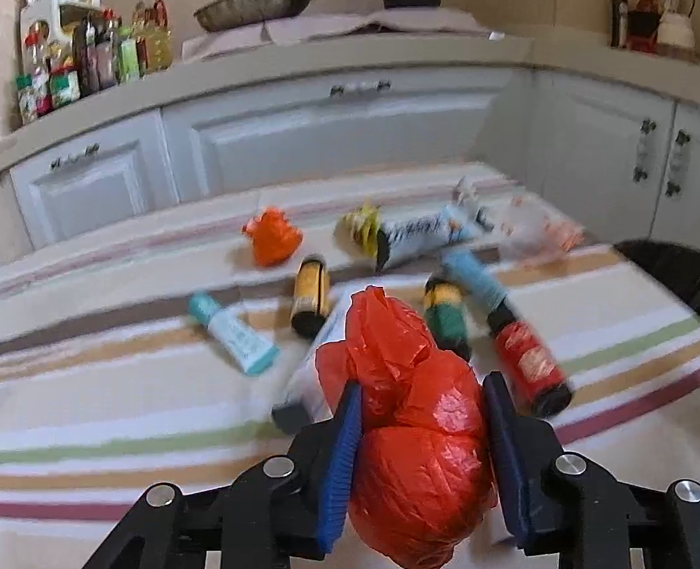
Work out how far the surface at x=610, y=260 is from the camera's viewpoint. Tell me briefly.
Its depth is about 279 millimeters.
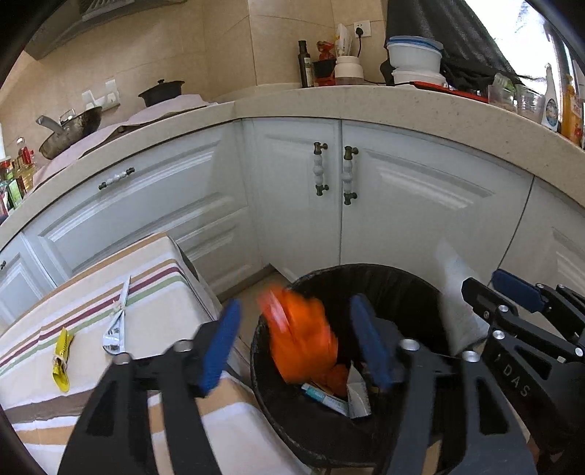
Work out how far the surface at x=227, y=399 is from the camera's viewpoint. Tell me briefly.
Its depth is about 127 millimeters.
